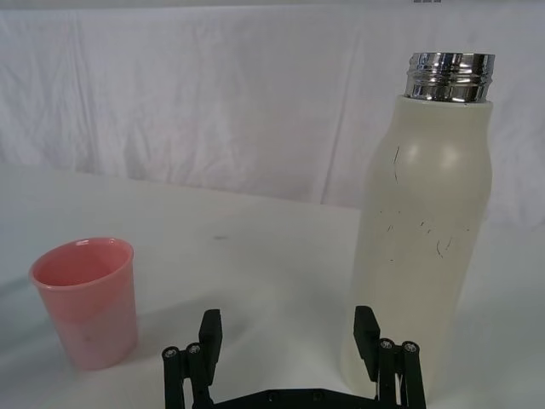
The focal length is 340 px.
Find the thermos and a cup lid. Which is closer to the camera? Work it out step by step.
Thermos: pixel (424, 221), depth ≈ 17.4 cm
Cup lid: pixel (86, 301), depth ≈ 22.3 cm
Compare the depths: 17.4 < 22.3
Closer: thermos
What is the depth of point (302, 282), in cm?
36.5
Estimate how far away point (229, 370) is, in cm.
25.9
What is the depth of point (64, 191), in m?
0.60
